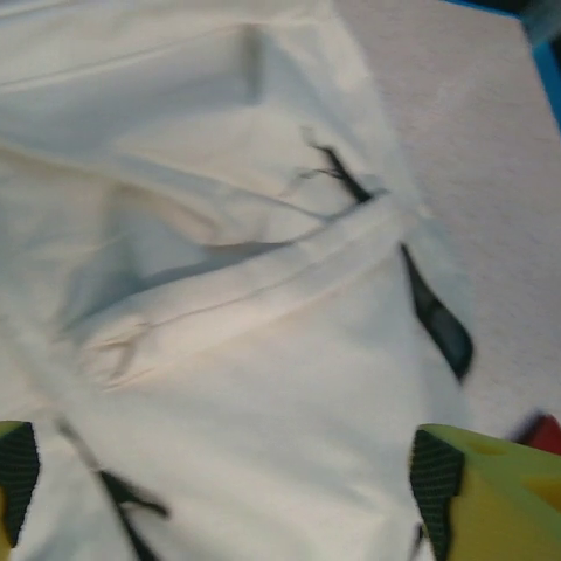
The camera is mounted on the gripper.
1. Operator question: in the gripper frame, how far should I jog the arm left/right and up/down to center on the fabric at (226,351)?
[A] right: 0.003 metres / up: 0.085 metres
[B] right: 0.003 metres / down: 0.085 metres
B
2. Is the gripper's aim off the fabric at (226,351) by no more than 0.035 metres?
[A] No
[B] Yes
A
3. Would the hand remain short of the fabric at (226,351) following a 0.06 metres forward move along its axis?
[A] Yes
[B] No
A
